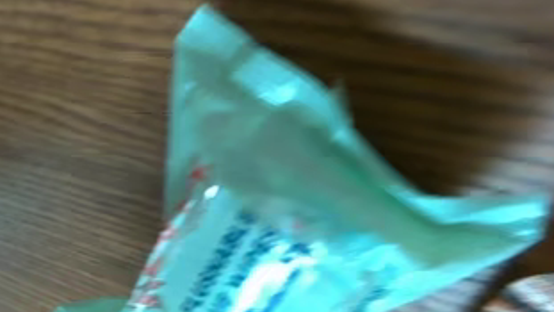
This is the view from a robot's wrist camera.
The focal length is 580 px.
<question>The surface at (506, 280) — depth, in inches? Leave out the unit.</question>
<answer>6.0</answer>
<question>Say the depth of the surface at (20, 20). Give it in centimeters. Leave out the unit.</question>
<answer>17.8</answer>
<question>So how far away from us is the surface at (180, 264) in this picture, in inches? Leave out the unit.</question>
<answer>5.1</answer>
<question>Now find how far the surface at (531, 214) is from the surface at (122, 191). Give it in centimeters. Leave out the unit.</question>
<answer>12.2</answer>
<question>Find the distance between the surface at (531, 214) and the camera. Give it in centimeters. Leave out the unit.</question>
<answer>12.1</answer>
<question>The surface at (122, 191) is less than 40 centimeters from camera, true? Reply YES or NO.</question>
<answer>YES</answer>
